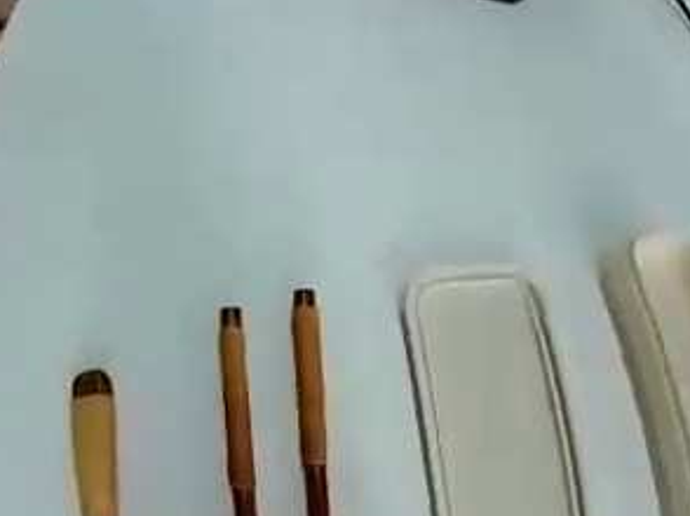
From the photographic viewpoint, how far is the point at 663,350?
0.171 meters

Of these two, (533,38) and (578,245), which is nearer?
(578,245)

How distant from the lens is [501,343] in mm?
176

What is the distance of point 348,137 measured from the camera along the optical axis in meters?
0.223

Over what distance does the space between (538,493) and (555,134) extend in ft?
0.575

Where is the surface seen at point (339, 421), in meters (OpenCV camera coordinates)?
(-0.002, 0.054, 0.159)

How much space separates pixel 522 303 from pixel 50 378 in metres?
0.184

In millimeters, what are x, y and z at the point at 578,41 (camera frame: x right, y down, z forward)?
(159, -154, 291)

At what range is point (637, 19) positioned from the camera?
0.329 meters

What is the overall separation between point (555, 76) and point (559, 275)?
14.1 cm

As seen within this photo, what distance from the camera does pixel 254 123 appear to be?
0.225 metres

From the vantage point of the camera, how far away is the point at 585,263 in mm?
199

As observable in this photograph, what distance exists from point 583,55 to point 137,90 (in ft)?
0.889

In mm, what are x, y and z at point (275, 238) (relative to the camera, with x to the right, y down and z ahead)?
(-27, -8, 193)

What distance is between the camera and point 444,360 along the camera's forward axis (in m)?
0.172

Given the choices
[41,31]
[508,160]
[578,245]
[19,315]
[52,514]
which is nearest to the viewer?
[52,514]

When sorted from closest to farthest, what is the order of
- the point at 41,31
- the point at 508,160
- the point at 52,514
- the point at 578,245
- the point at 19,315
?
the point at 52,514
the point at 19,315
the point at 578,245
the point at 508,160
the point at 41,31

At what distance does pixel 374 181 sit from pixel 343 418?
10.1cm

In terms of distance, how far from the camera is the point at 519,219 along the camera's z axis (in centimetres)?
20.7

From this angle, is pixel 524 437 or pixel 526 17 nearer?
pixel 524 437

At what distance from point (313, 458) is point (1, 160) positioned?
0.216 m

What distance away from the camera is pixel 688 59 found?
1.026 ft
